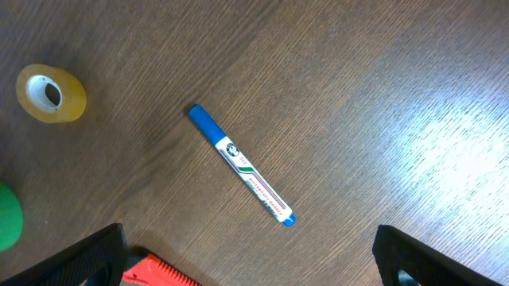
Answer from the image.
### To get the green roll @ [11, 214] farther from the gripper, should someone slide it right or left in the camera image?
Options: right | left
left

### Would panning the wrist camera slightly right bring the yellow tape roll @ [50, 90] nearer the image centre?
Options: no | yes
no

